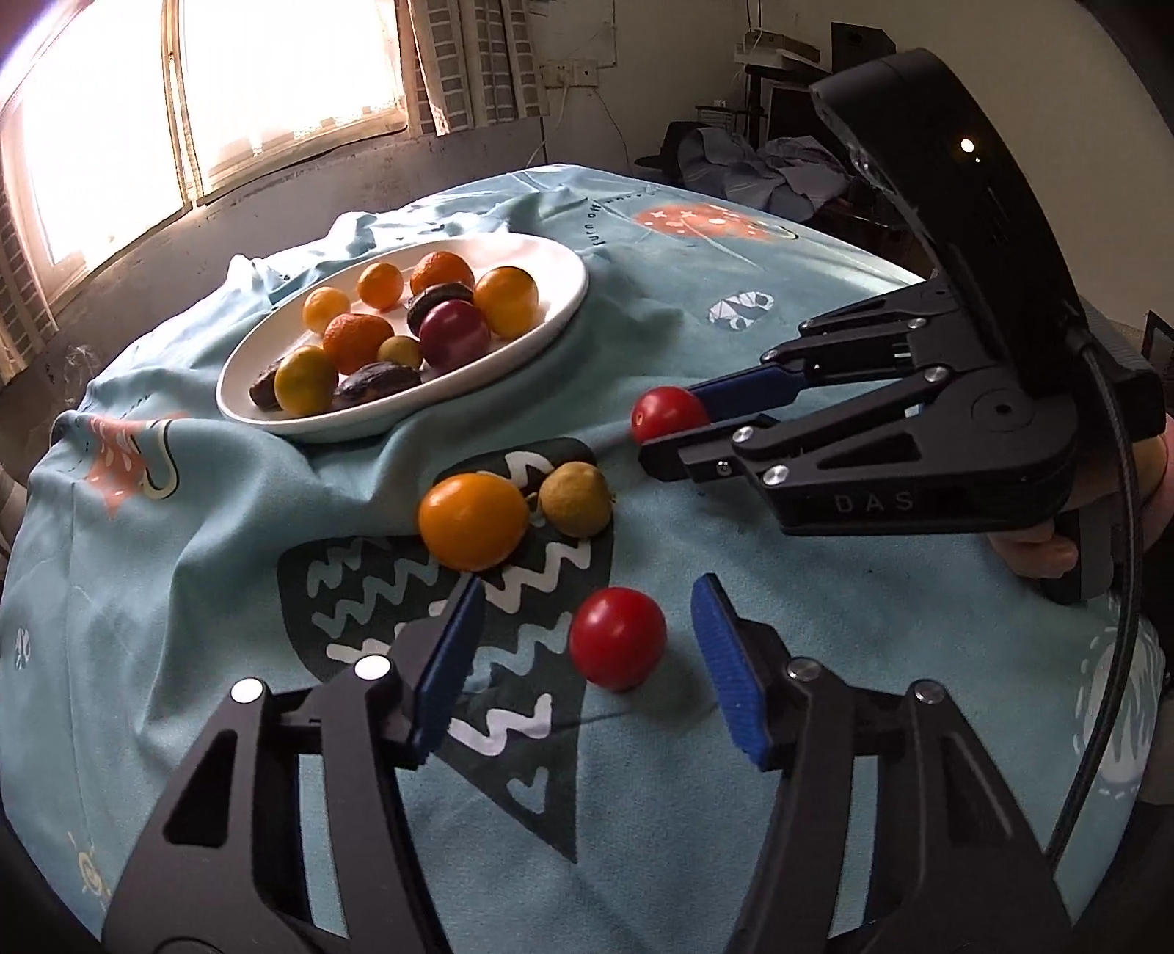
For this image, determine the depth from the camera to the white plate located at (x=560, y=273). About 0.280m from the camera.
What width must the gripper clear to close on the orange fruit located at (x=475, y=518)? 0.038m, roughly.
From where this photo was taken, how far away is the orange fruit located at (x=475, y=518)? The orange fruit located at (x=475, y=518) sits about 0.146m away.
